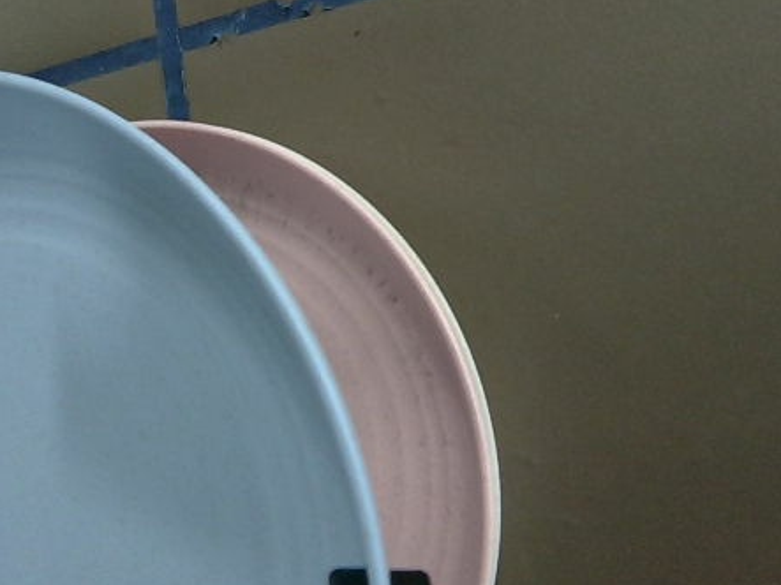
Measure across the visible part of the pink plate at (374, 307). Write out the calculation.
Physical span: about 14.4 cm
Edge pixels: (246, 135), (494, 565)
Span in the image = sqrt((494 - 246)^2 + (565 - 135)^2) = 496 px
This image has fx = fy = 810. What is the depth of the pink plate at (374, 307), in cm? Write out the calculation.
Depth = focal length * physical span / span in the image = 810 * 14.4 / 496 = 23.5 cm
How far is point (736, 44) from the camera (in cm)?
24.4
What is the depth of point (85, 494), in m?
0.190
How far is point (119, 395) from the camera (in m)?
0.189
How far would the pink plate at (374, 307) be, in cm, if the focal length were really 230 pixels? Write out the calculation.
Depth = focal length * physical span / span in the image = 230 * 14.4 / 496 = 6.7 cm
